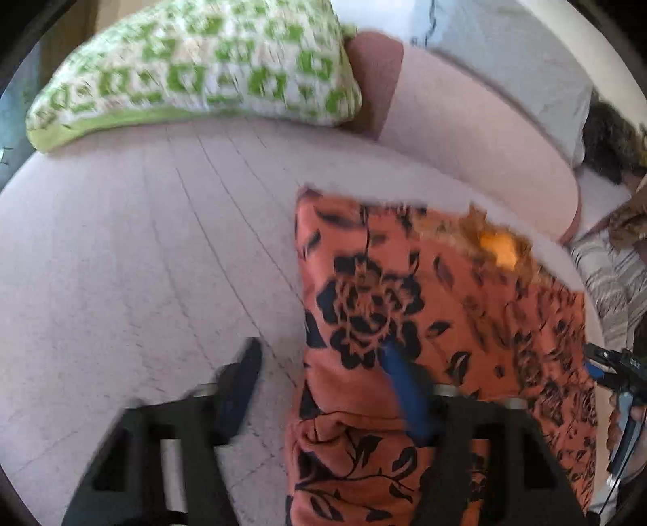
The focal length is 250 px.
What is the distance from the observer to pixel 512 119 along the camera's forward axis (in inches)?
15.76

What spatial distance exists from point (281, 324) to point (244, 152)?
0.21 meters

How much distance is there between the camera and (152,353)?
122 millimetres

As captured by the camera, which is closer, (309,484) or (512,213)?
(309,484)

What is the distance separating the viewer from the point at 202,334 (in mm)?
140

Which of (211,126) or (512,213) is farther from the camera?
(512,213)

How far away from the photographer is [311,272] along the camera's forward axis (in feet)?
0.56

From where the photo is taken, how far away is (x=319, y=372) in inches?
5.24

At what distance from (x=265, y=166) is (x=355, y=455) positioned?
274mm

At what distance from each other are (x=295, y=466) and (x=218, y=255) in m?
0.15

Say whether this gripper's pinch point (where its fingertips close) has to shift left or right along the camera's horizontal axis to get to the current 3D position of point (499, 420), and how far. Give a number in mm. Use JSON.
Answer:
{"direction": "right", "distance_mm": 59}

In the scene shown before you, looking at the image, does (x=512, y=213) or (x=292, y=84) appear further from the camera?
(x=512, y=213)

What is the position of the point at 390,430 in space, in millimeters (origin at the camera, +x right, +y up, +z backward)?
(38, -88, -120)

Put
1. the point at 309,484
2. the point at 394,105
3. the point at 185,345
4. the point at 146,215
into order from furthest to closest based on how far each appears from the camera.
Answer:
1. the point at 394,105
2. the point at 146,215
3. the point at 185,345
4. the point at 309,484

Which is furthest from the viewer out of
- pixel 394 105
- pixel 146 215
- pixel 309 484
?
pixel 394 105

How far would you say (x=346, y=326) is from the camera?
0.15 meters

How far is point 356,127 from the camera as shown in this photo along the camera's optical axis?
0.44 meters

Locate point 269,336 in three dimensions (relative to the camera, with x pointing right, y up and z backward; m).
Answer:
(-0.035, -0.038, -0.153)

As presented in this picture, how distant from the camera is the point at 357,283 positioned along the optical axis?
0.570 ft

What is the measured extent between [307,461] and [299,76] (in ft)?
1.33

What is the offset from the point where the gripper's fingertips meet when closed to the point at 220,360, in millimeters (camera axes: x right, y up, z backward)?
(-62, -15, -4)

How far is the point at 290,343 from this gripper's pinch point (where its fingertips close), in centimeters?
3.3

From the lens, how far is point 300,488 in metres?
0.10

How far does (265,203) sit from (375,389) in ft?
0.58

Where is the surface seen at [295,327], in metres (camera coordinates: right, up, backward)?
(-0.019, -0.033, -0.161)

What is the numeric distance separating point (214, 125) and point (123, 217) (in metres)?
0.20

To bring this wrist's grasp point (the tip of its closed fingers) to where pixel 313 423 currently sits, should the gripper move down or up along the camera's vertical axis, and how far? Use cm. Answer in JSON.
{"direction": "down", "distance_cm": 4.3}
